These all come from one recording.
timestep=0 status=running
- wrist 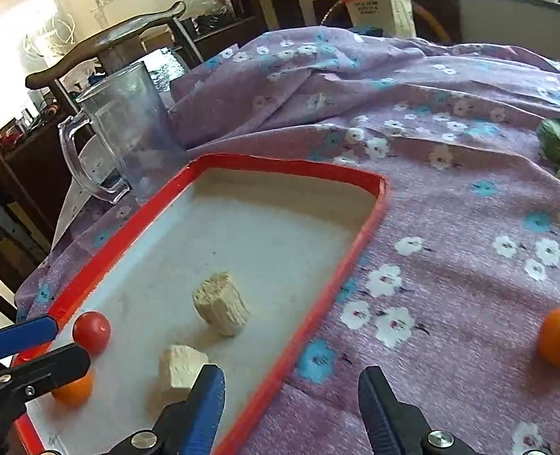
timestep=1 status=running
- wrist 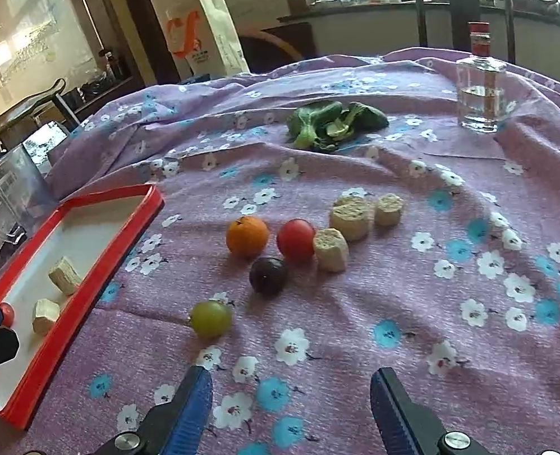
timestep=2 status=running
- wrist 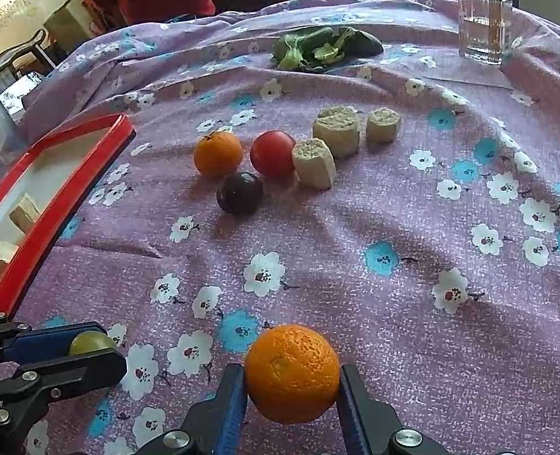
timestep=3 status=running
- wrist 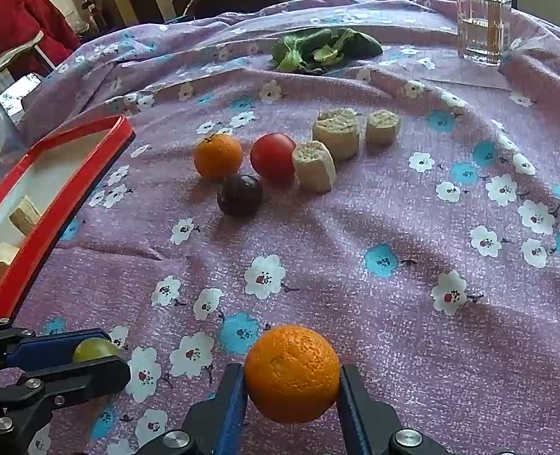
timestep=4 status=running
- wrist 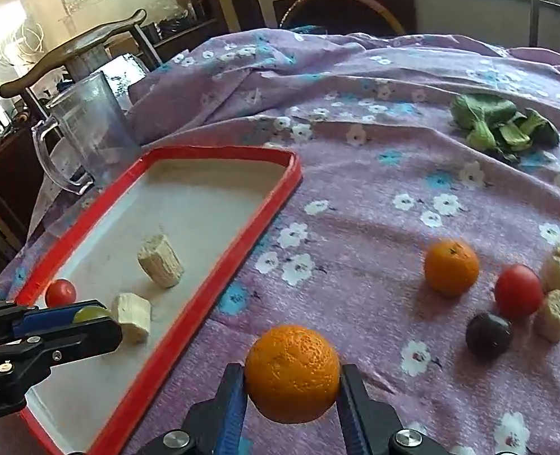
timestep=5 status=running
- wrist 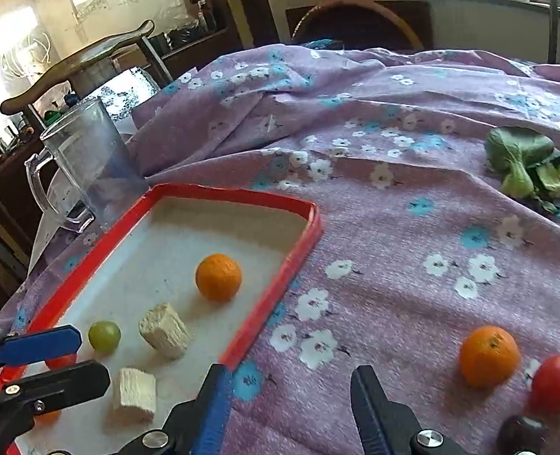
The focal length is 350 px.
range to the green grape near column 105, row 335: 9 inches
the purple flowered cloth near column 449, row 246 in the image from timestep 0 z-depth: 9 inches
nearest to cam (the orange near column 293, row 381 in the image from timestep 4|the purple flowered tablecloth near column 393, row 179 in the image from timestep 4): The orange
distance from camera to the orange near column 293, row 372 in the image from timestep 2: 4 inches
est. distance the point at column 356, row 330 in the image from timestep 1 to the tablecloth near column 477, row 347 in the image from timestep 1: 3 inches
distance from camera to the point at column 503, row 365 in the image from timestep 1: 6 inches
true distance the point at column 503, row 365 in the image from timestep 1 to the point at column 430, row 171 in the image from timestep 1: 8 inches
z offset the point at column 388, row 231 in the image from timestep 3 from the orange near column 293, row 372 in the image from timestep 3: 3 inches
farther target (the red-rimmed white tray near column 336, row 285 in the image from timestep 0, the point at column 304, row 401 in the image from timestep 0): The red-rimmed white tray near column 336, row 285 in the image from timestep 0
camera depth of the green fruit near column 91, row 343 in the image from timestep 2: 6 inches
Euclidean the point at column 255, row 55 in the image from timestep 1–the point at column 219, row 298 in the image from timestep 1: 68 inches
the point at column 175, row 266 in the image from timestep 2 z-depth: 8 inches
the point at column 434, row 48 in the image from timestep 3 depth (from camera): 14 inches
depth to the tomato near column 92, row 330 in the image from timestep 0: 9 inches
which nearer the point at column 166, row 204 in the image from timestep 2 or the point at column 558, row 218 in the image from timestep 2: The point at column 558, row 218 in the image from timestep 2
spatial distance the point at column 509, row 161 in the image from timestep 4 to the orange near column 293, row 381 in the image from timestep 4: 12 inches
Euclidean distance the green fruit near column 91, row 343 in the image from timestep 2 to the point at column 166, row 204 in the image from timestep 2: 5 inches
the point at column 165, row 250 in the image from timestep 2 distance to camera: 8 inches
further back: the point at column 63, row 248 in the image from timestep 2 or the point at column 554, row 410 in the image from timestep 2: The point at column 63, row 248 in the image from timestep 2
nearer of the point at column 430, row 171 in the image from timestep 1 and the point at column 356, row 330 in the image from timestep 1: The point at column 356, row 330 in the image from timestep 1
